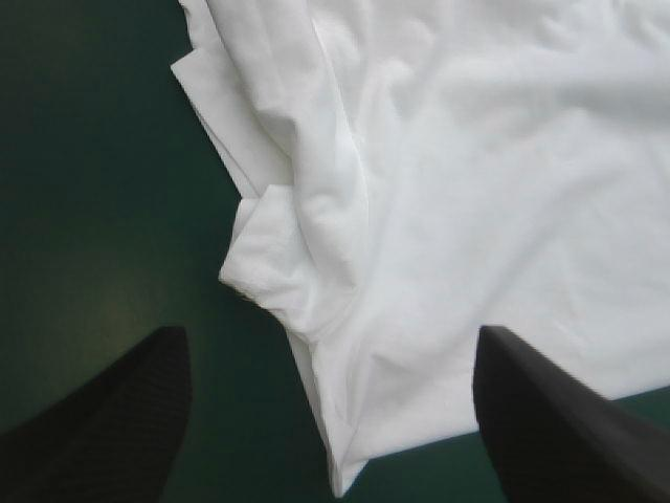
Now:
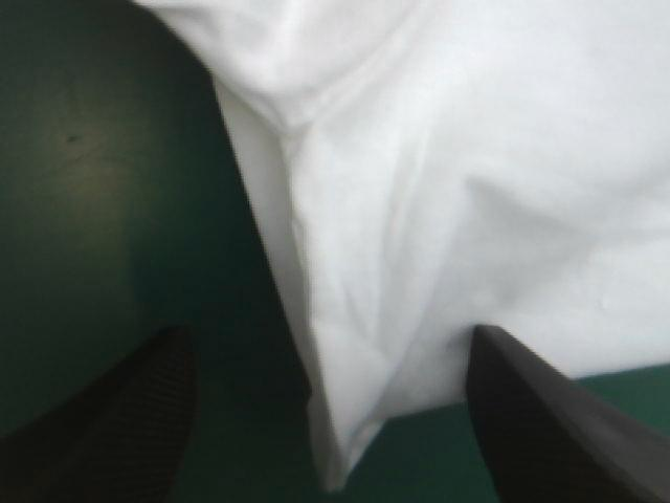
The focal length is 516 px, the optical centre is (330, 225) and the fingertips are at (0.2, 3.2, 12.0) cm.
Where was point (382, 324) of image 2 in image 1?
[348, 414]
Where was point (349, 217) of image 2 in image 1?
[333, 373]
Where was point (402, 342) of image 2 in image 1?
[355, 420]
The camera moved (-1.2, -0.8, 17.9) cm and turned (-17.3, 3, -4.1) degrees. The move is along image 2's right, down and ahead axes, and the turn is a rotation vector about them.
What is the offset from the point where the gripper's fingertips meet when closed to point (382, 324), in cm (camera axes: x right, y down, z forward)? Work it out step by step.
Match in image 1: (348, 414)
Lens distortion: small
Corrected for the turn = (348, 414) rotated by (17.3, -3, 4.1) degrees = (313, 250)
Parallax in y = 250 - 324 = -74 px
Pixels from centre = 250 - 225 = 25 px
Depth = (focal length · move down - pixels from centre · move ahead) / parallax = (516 · (-0.8) - 25 · 17.9) / (-74) = (-412.8 - 447.5) / (-74) = -860.3 / (-74) = 11.6 cm
Right of the camera = (x - centre x) · depth / focal length = (382 - 330) · 11.6 / 516 = 1.2 cm
Down from the camera = (y - centre y) · depth / focal length = (324 - 225) · 11.6 / 516 = 2.2 cm
From the fingertips = (right, down, depth) - fingertips = (1.2, 2.2, 11.6) - (0.2, 3.2, 12.0) = (1.0, -1.0, -0.4) cm
Between the fingers? yes
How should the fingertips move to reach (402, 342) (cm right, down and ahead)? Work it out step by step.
Match in image 1: (355, 420)
Lens distortion: small
Corrected for the turn = (355, 420) rotated by (17.3, -3, 4.1) degrees = (319, 256)
Parallax in y = 256 - 342 = -86 px
Pixels from centre = 256 - 225 = 31 px
Depth = (focal length · move down - pixels from centre · move ahead) / parallax = (516 · (-0.8) - 31 · 17.9) / (-86) = (-412.8 - 554.9) / (-86) = -967.7 / (-86) = 11.3 cm
Right of the camera = (x - centre x) · depth / focal length = (402 - 330) · 11.3 / 516 = 1.6 cm
Down from the camera = (y - centre y) · depth / focal length = (342 - 225) · 11.3 / 516 = 2.6 cm
From the fingertips = (right, down, depth) - fingertips = (1.6, 2.6, 11.3) - (0.2, 3.2, 12.0) = (1.4, -0.6, -0.7) cm
Between the fingers? yes
